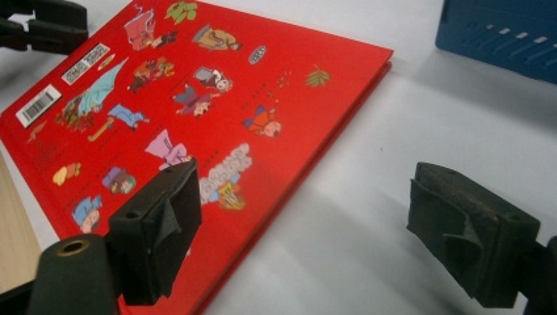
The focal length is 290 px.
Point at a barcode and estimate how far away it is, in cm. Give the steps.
Location: (38, 104)
Edges: (19, 121), (56, 89)
Apparent size = √((56 − 19)² + (121 − 89)²) = 49 px
Physical size ≈ 3.6 cm
Depth = focal length × physical size ÷ apparent size = 290 × 3.6 ÷ 49 = 21.3 cm
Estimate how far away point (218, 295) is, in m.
0.119
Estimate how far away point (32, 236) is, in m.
0.167
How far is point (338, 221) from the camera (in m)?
0.120
